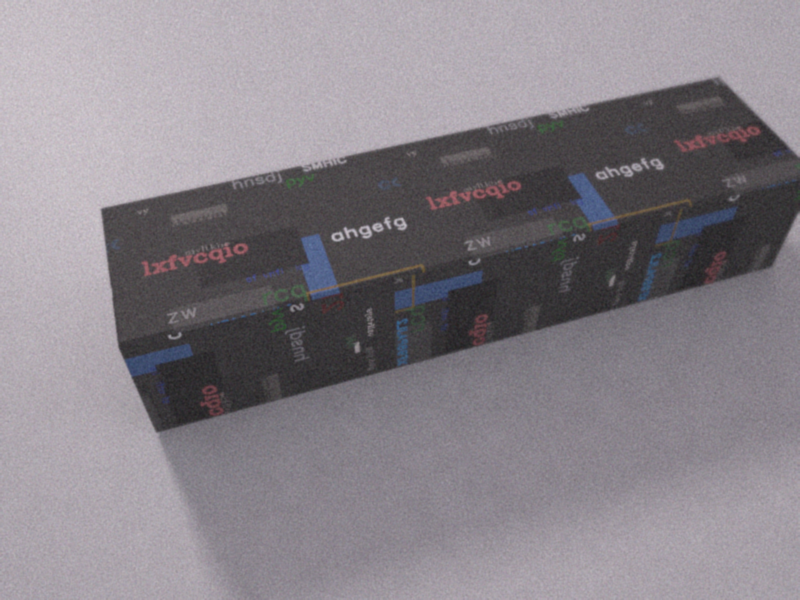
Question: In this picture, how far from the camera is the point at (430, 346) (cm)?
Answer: 21.6

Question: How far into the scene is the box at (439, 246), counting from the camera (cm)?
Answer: 19.8

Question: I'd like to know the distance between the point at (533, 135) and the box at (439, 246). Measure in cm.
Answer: 5.0

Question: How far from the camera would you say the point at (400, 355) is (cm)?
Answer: 21.5

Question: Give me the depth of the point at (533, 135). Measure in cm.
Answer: 22.5

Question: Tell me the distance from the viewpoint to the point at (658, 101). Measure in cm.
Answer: 23.5

